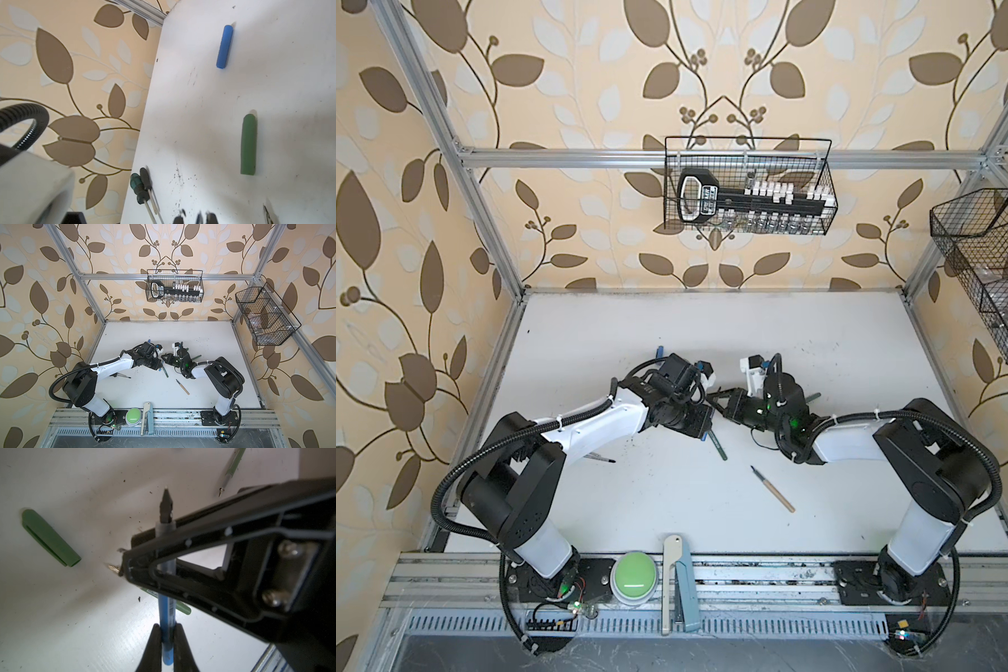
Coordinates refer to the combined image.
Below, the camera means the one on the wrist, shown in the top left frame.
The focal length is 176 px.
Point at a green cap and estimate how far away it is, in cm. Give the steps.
Position in the image: (248, 144)
Endpoints: (247, 174), (249, 113)
Apparent size = √((249 − 247)² + (174 − 113)²) = 61 px
Physical size ≈ 5.9 cm
Distance = focal length × physical size / apparent size = 176 × 5.9 / 61 = 17.0 cm
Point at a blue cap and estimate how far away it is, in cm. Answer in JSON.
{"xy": [224, 46], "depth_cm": 25.0}
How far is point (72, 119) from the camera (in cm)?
55.4
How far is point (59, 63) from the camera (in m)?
0.534
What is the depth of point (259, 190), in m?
0.167
